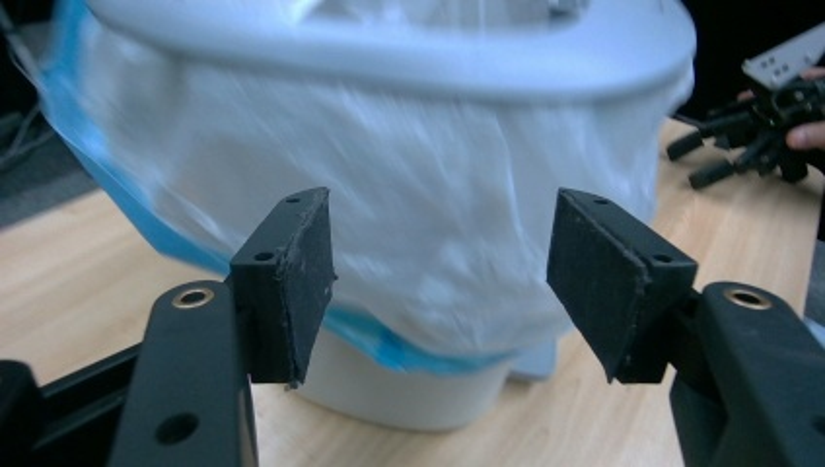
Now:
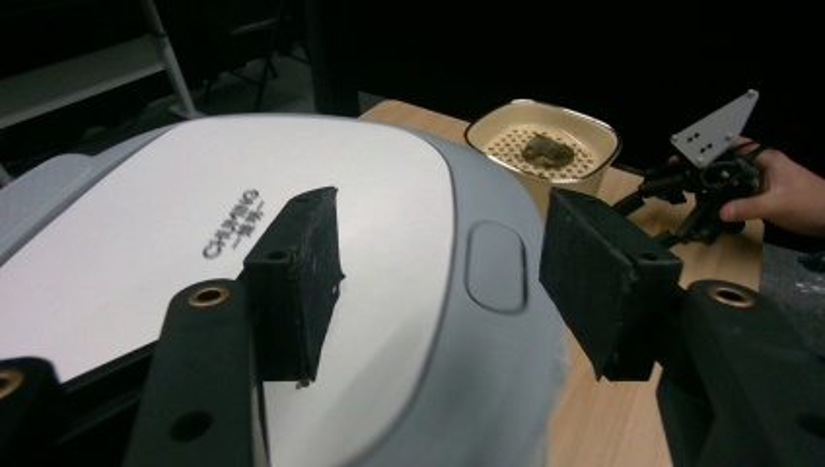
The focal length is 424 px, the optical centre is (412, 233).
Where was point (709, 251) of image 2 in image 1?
[766, 191]
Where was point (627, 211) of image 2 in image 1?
[682, 151]
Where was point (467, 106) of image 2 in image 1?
hidden
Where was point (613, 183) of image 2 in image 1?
[668, 131]
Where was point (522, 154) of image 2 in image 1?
hidden
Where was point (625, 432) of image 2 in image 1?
hidden
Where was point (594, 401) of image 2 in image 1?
hidden
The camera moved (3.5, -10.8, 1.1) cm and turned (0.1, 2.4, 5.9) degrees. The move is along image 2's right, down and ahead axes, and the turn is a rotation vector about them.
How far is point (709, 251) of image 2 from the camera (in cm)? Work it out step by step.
Same point in image 1: (766, 191)
Lens distortion: small
Corrected for the turn = (766, 191) rotated by (-0.1, -2.4, -5.9) degrees = (731, 159)
Disparity in y = 159 − 251 = -92 px
Pixels from centre = 159 − 233 = -74 px
Depth = (focal length × move down − pixels from centre × move ahead) / disparity = (424 × (-10.8) − (-74) × 1.1) / (-92) = (-4579.2 − (-81.4)) / (-92) = -4497.8 / (-92) = 48.9 cm
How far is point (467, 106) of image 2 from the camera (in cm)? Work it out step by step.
Same point in image 1: hidden, so can't triangulate
Depth ≈ 141.9 cm
